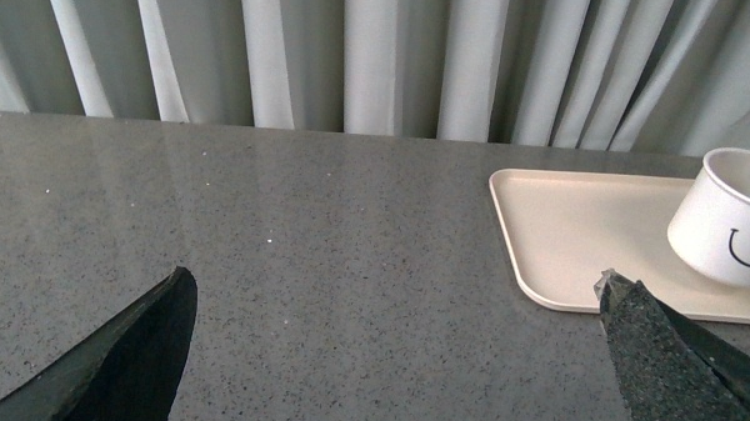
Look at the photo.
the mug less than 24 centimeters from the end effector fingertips no
